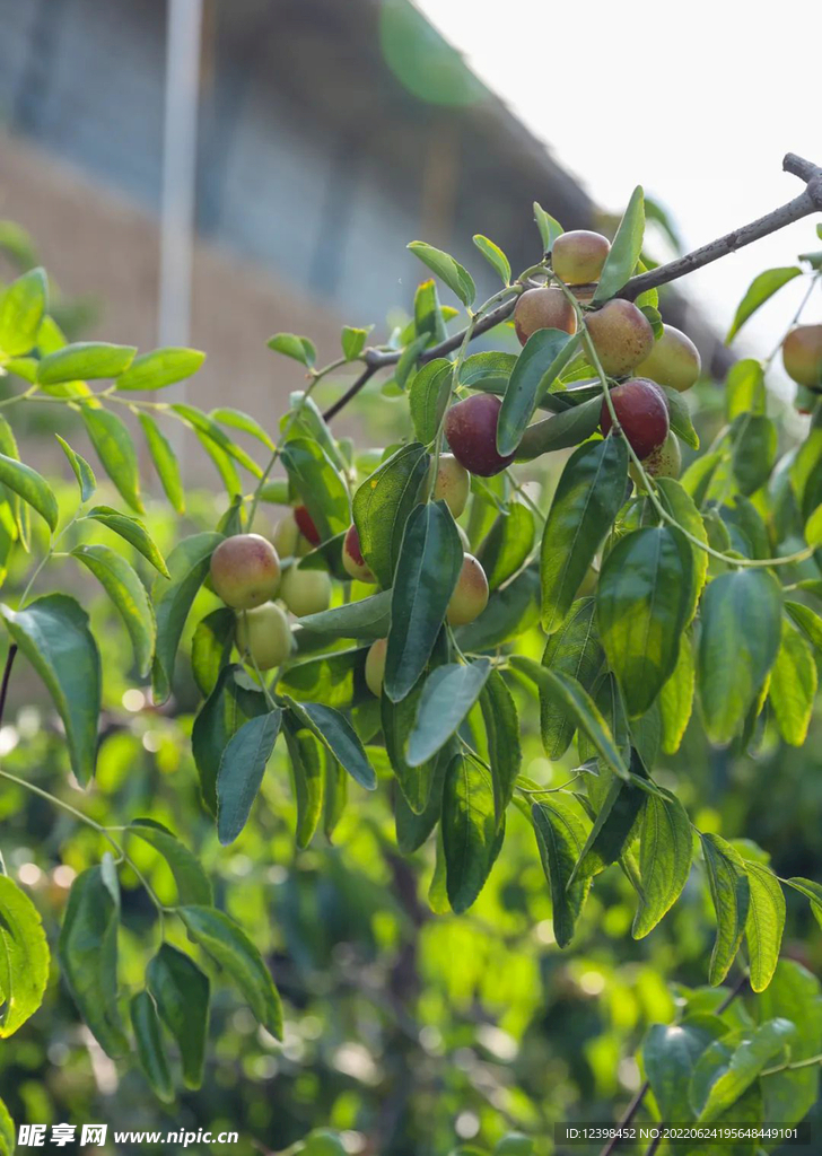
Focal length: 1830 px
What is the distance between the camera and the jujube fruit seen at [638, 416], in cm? 55.3
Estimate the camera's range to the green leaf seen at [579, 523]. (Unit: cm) 54.3
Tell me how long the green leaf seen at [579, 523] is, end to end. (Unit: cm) 6.0
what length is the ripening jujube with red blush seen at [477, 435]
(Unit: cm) 2.5
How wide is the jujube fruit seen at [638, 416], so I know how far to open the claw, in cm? 2.3
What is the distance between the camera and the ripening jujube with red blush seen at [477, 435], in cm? 56.7
